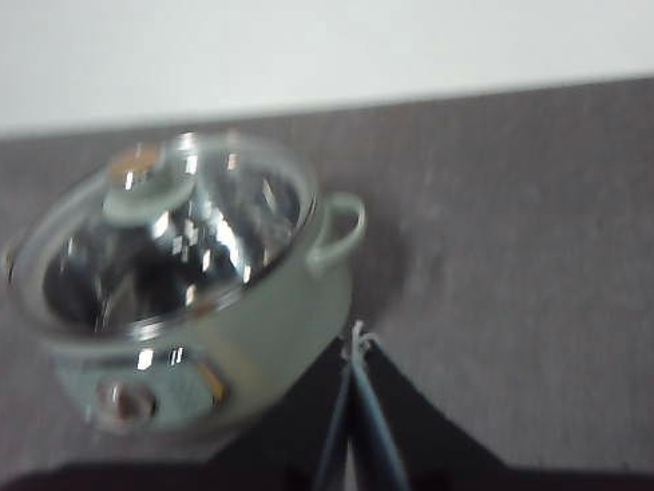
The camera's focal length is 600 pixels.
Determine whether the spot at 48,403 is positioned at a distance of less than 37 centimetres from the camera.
no
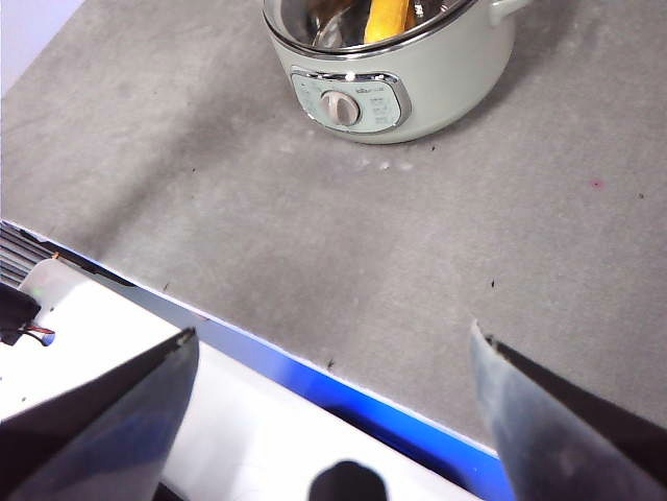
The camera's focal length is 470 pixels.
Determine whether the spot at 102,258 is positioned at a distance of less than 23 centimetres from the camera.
no
